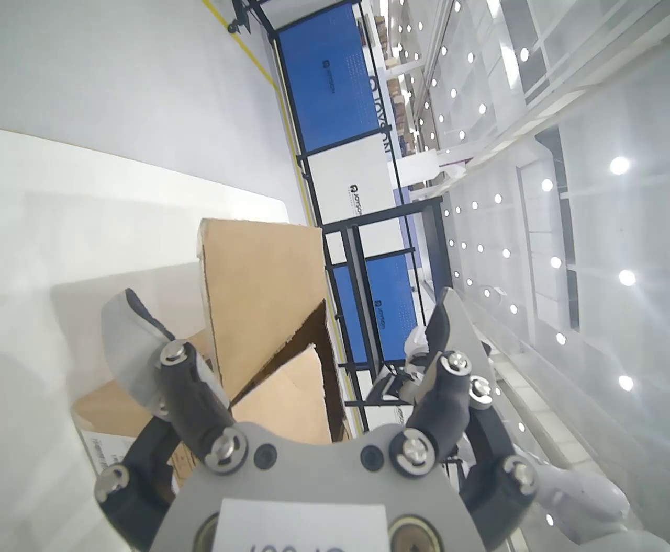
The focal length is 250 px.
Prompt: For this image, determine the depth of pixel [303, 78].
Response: roughly 2.90 metres

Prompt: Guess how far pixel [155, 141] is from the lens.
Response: roughly 1.16 metres

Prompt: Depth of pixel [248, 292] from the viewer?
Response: roughly 0.18 metres

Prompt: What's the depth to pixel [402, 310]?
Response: roughly 3.11 metres

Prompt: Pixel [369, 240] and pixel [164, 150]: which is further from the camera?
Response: pixel [369, 240]

